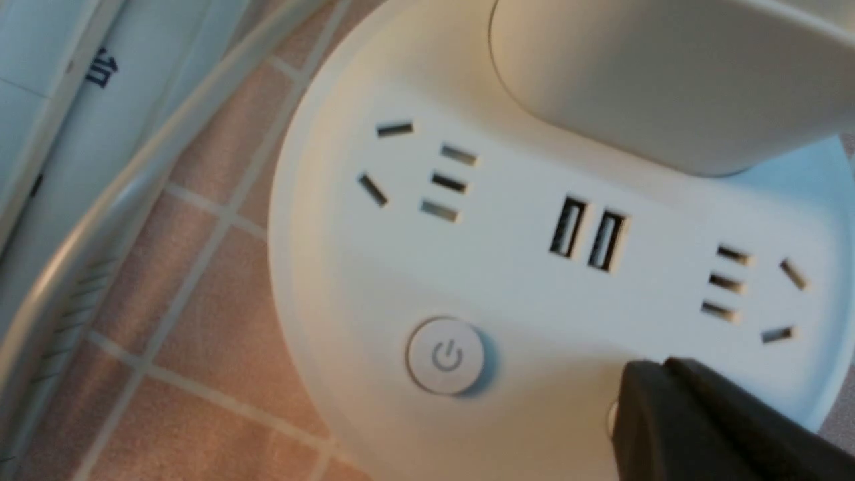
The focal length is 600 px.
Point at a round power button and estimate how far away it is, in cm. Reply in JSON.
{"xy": [447, 355], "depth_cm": 11.5}
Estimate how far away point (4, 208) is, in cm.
12.6
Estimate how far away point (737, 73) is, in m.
0.088
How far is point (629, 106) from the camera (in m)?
0.106
